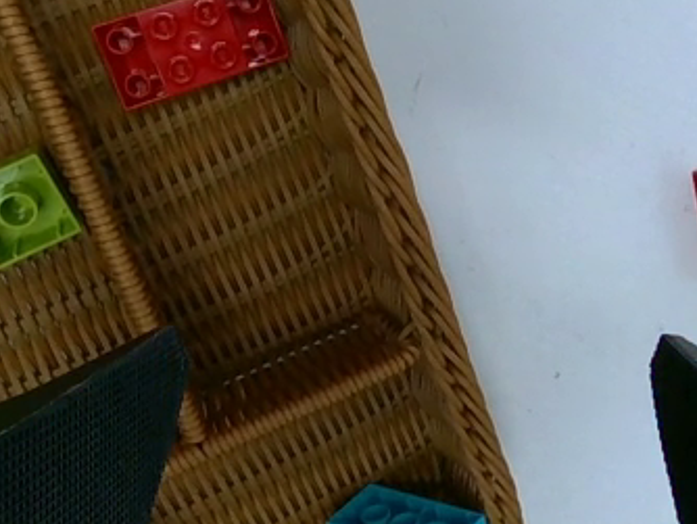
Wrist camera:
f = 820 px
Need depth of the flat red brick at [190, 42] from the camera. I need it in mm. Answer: 304 mm
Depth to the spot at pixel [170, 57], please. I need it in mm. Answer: 303 mm
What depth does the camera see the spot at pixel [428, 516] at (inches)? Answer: 13.9 in
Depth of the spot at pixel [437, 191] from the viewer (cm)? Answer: 36.9 cm
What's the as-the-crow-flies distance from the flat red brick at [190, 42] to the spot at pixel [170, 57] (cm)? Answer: 0.9 cm
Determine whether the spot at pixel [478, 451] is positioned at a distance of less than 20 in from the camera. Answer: Yes
